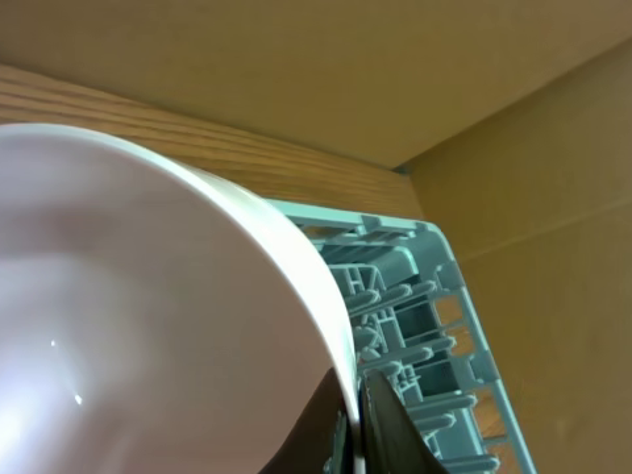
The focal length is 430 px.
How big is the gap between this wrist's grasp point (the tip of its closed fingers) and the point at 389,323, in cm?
34.6

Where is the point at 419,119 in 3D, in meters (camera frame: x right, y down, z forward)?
(0.128, -0.145, 0.516)

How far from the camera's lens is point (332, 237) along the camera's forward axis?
320 mm

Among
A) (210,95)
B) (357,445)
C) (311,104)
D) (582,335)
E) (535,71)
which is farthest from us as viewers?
(582,335)

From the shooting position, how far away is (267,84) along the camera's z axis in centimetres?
36.8

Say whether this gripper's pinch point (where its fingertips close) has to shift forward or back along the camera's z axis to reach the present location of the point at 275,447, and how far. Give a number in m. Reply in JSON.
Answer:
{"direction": "forward", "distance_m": 0.023}

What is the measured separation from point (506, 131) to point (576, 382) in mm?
371

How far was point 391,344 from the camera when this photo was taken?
1.386 feet

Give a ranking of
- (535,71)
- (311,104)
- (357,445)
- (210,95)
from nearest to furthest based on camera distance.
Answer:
(357,445) < (210,95) < (311,104) < (535,71)

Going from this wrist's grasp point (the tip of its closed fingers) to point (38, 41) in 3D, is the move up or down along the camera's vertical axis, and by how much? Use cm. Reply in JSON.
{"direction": "up", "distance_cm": 15.0}

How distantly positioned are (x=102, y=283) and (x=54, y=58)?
0.765ft

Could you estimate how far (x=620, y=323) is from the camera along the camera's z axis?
532mm

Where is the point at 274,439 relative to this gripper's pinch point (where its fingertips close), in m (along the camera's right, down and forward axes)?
(-0.019, 0.021, 0.024)

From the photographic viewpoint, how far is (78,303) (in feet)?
0.373

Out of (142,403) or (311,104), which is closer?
(142,403)

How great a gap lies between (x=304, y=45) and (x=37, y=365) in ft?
0.956

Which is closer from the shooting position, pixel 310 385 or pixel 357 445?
pixel 357 445

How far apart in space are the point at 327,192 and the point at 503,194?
29.0cm

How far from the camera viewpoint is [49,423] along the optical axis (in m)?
0.117

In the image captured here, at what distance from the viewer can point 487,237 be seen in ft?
2.059

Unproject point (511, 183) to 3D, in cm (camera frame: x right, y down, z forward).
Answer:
(28.7, -7.8, 60.3)

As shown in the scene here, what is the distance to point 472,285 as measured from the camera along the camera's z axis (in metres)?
0.646

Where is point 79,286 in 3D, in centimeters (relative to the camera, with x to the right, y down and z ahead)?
(-5.9, 1.2, 11.2)

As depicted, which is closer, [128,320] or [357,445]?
[357,445]

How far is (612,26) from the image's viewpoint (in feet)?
1.451

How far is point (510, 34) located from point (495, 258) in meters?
0.331
